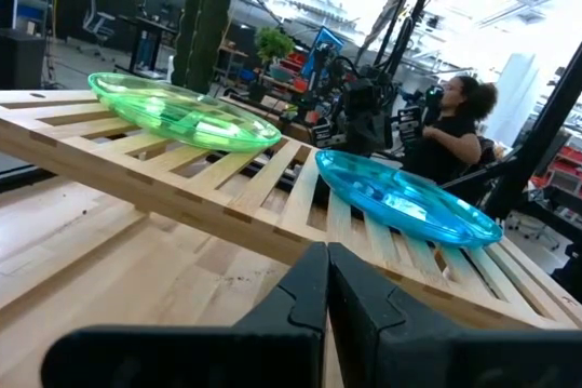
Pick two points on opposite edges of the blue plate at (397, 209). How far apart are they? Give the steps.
True span ≈ 14.3 cm
Opposite edges: (317, 164), (496, 241)
Span in pixels = √((496 - 317)² + (241 - 164)²) = 195 px
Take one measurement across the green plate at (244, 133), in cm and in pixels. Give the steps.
True span ≈ 13.9 cm
Opposite edges: (91, 87), (274, 143)
Span in pixels = √((274 - 91)² + (143 - 87)²) = 191 px
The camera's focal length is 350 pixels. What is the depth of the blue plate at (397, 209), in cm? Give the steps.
Depth = focal length × true span / span in pixels = 350 × 14.3 / 195 = 25.7 cm
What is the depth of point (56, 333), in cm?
27.3
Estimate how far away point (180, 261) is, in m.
0.414
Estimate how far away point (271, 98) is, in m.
2.241
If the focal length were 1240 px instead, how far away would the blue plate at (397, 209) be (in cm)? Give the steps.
Depth = focal length × true span / span in pixels = 1240 × 14.3 / 195 = 90.9 cm
